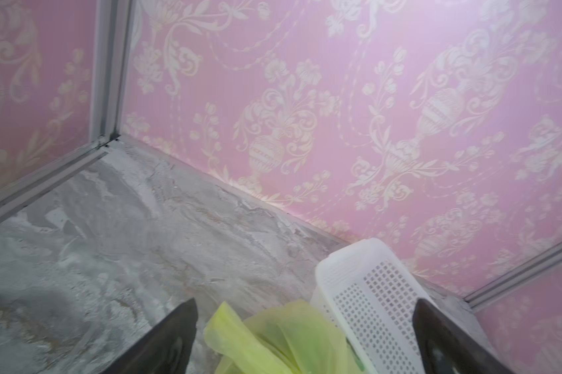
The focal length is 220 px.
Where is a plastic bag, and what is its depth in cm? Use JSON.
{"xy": [284, 348], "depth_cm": 25.6}
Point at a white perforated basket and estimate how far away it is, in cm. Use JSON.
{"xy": [368, 292], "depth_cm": 53.8}
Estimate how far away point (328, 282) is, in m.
0.430
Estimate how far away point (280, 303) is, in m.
0.407
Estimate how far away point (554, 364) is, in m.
0.603
